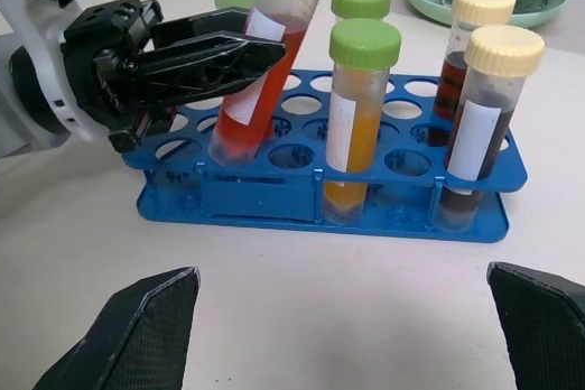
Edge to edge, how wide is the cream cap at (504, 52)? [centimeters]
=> 3.4 cm
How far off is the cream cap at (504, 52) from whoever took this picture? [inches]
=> 7.9 in
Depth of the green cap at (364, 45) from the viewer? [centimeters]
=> 19.9 cm
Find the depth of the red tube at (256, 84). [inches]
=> 8.8 in
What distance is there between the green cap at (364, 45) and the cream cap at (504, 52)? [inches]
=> 2.5 in
